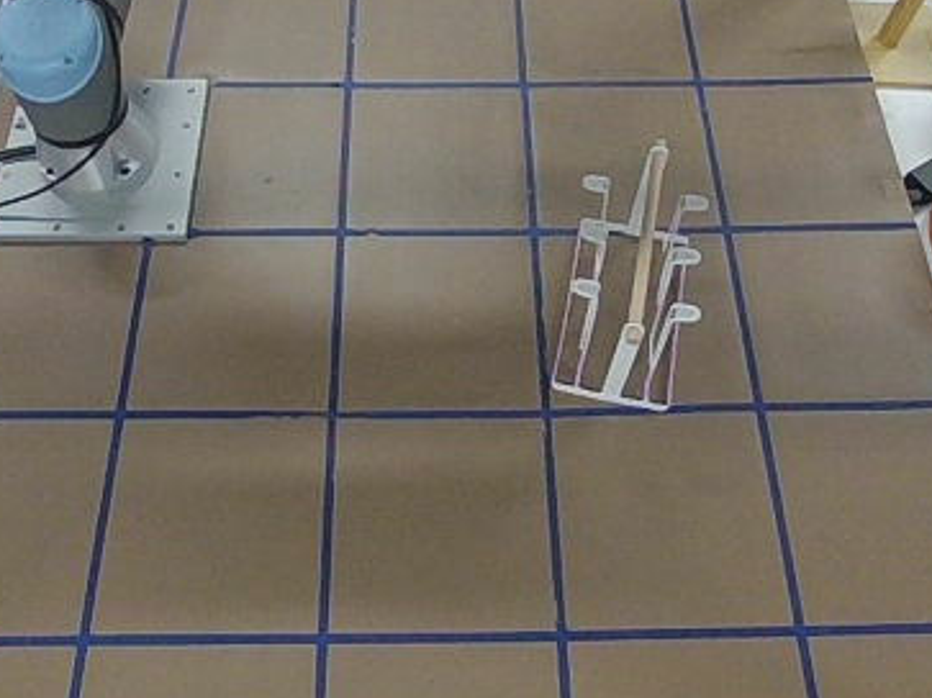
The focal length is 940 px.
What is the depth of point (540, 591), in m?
0.966
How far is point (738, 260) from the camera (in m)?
1.156
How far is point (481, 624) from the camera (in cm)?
95.1
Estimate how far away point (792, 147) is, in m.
1.238
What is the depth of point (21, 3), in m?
1.039
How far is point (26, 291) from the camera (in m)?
1.144
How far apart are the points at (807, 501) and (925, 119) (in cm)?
66.2
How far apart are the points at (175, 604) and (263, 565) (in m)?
0.094
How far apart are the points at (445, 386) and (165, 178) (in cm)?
45.3
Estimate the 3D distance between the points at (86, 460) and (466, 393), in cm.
42.6
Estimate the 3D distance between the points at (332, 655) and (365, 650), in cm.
3.4
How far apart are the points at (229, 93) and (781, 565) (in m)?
0.902
